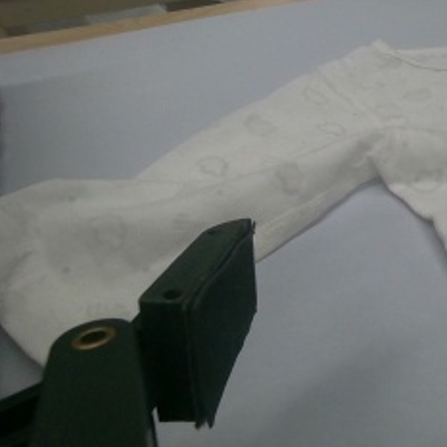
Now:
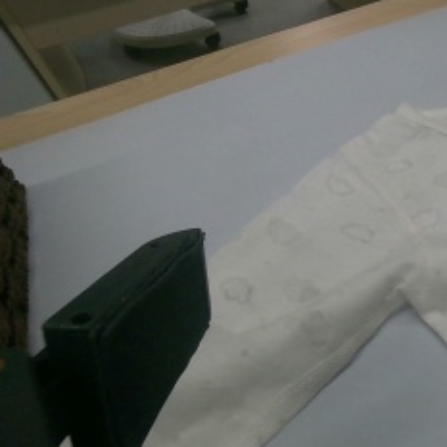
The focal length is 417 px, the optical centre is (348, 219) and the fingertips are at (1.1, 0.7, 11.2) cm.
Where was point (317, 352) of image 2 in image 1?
[290, 199]
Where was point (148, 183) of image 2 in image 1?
[125, 87]
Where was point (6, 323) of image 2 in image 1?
out of view
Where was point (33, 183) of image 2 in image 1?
[6, 84]
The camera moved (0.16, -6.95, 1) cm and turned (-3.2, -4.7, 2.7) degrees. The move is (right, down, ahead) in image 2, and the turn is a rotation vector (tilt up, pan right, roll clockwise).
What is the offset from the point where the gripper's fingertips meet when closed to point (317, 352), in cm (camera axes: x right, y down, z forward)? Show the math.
Same point in image 1: (290, 199)
Lens distortion: small
Without the rotation = (290, 199) rotated by (3.2, 4.7, -2.7) degrees = (323, 178)
Parallax in y = 178 - 352 = -174 px
Pixels from centre = 178 - 219 = -41 px
Depth = (focal length · move down - pixels from centre · move ahead) / parallax = (417 · (-6.95) - (-41) · 1) / (-174) = (-2898.15 - (-41)) / (-174) = -2857.15 / (-174) = 16.4 cm
Right of the camera = (x - centre x) · depth / focal length = (317 - 348) · 16.4 / 417 = -1.2 cm
Down from the camera = (y - centre y) · depth / focal length = (352 - 219) · 16.4 / 417 = 5.2 cm
Offset = (right, down, depth) - fingertips = (-1.2, 5.2, 16.4) - (1.1, 0.7, 11.2) = (-2.3, 4.5, 5.2) cm
Would the fingertips close on that exact spot? no
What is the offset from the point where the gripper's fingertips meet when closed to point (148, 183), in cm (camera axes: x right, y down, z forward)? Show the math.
Same point in image 1: (125, 87)
Lens distortion: small
Without the rotation = (125, 87) rotated by (3.2, 4.7, -2.7) degrees = (157, 76)
Parallax in y = 76 - 183 = -107 px
Pixels from centre = 76 - 219 = -143 px
Depth = (focal length · move down - pixels from centre · move ahead) / parallax = (417 · (-6.95) - (-143) · 1) / (-107) = (-2898.15 - (-143)) / (-107) = -2755.15 / (-107) = 25.7 cm
Right of the camera = (x - centre x) · depth / focal length = (148 - 348) · 25.7 / 417 = -12.3 cm
Down from the camera = (y - centre y) · depth / focal length = (183 - 219) · 25.7 / 417 = -2.2 cm
Offset = (right, down, depth) - fingertips = (-12.3, -2.2, 25.7) - (1.1, 0.7, 11.2) = (-13.4, -2.9, 14.5) cm
Would the fingertips close on that exact spot? no
